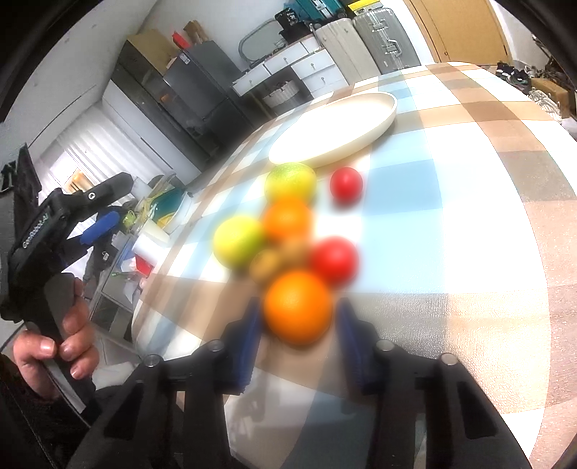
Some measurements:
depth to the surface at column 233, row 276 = 24.5 cm
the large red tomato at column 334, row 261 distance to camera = 14.5 cm
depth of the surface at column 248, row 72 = 180.7 cm
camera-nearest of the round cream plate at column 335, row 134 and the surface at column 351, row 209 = The surface at column 351, row 209
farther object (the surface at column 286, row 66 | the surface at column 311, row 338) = The surface at column 286, row 66
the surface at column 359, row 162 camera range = 24.4 cm
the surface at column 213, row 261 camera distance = 29.4 cm
